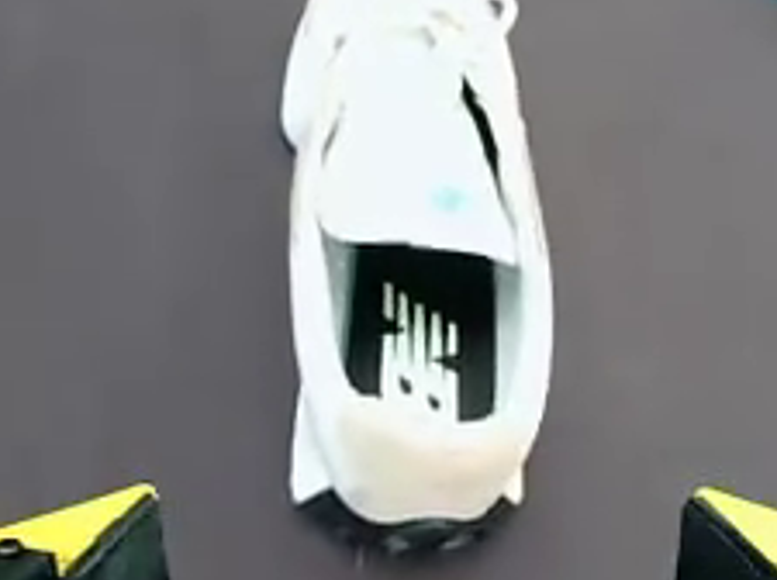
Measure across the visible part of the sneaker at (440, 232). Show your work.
Physical size ≈ 8.9 cm
Endpoints: (286, 236), (542, 231)
Size in pixels = √((542 - 286)² + (236 - 231)²) = 256 px
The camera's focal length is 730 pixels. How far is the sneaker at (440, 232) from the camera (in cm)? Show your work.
Distance = focal length × physical size / size in pixels = 730 × 8.9 / 256 = 25.4 cm
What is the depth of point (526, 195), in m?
0.260
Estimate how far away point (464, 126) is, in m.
0.257
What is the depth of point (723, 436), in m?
0.315
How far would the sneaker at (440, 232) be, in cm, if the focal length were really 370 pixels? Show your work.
Distance = focal length × physical size / size in pixels = 370 × 8.9 / 256 = 12.9 cm
